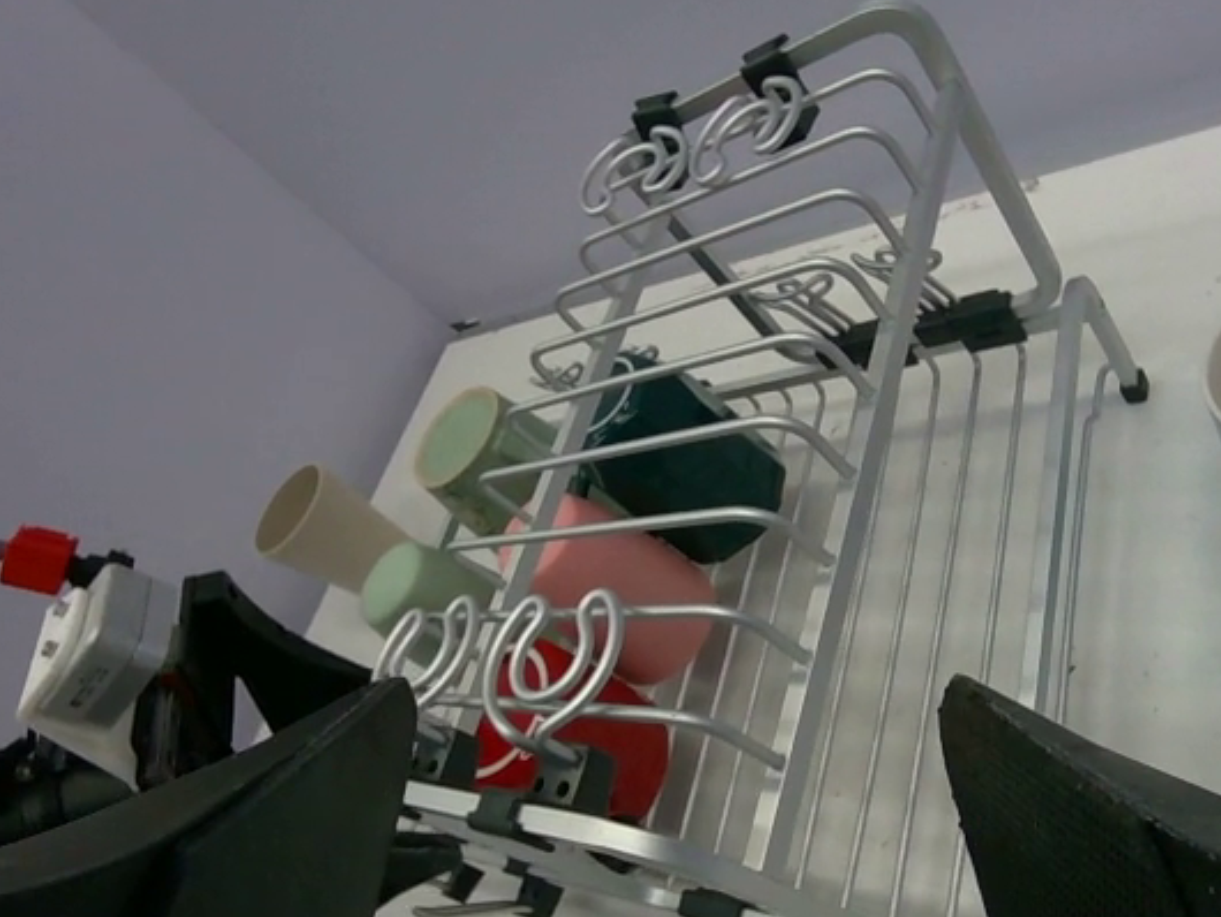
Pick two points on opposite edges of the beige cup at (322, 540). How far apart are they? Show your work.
True size ≈ 7.6 cm
Endpoints: (300, 570), (359, 493)
Size in the image = √((359 - 300)² + (570 - 493)²) = 97 px
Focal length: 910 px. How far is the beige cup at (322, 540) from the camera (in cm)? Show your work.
Distance from the camera = focal length · true size / size in the image = 910 · 7.6 / 97 = 71.3 cm
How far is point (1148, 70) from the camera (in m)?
0.536
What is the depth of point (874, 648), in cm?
48.1
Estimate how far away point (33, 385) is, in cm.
75.3
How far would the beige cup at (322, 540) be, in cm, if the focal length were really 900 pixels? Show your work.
Distance from the camera = focal length · true size / size in the image = 900 · 7.6 / 97 = 70.5 cm
